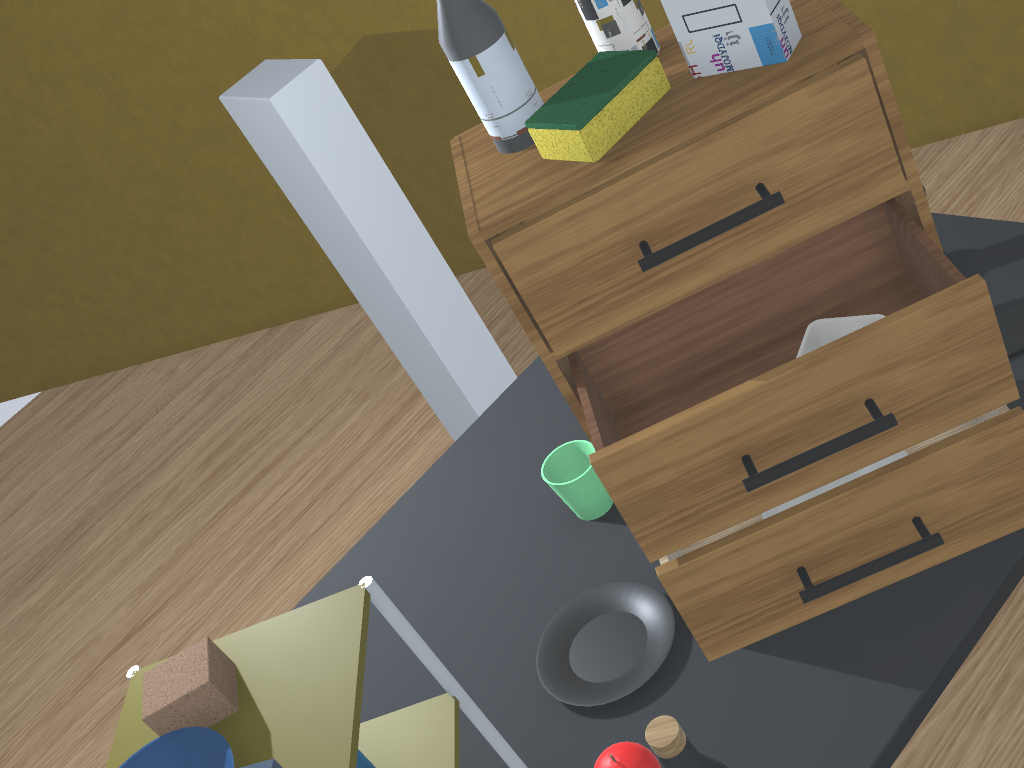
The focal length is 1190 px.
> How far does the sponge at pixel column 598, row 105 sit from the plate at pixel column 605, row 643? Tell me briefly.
Looks like 0.67 metres.
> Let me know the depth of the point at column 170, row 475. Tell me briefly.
Looks like 4.13 metres.
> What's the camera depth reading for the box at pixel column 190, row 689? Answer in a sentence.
It's roughly 1.02 metres from the lens.
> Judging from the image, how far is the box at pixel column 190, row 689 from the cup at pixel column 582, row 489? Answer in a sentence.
It's about 0.63 metres.
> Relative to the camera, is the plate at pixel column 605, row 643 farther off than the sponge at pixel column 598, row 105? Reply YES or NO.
YES
